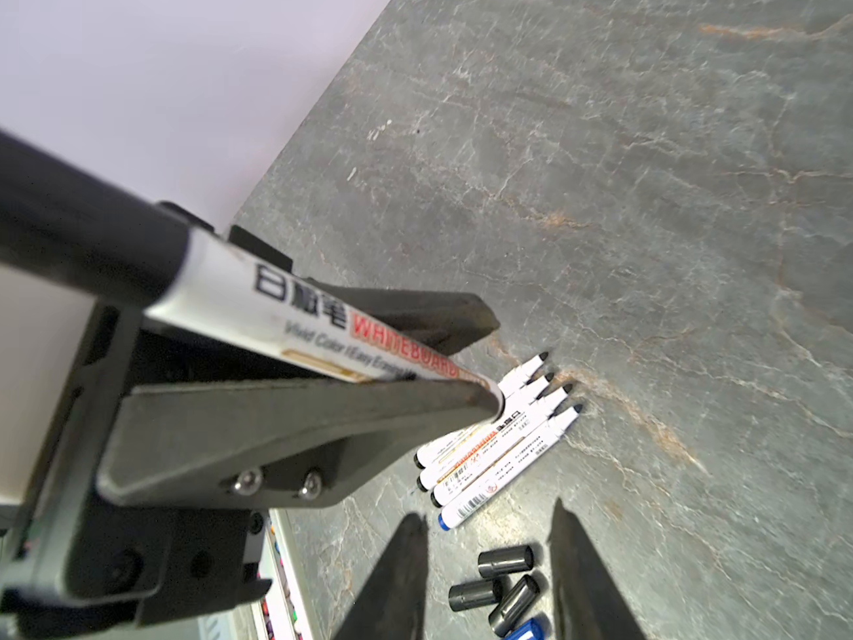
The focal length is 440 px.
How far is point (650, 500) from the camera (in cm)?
25.1
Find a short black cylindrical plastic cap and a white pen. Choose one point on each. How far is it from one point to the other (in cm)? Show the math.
Short black cylindrical plastic cap: at (526, 591), depth: about 26.0 cm
White pen: at (543, 438), depth: about 28.3 cm
Offset in the image plane: about 7.8 cm
Depth offset = 28.3 - 26.0 = 2.3 cm
Straight-line distance = sqrt(offset in the image plane^2 + depth offset^2) = sqrt(7.8^2 + 2.3^2) = 8.1 cm
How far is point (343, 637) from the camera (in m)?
0.061
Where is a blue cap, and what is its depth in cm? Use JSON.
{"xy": [526, 637], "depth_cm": 25.2}
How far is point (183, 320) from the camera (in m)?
0.063
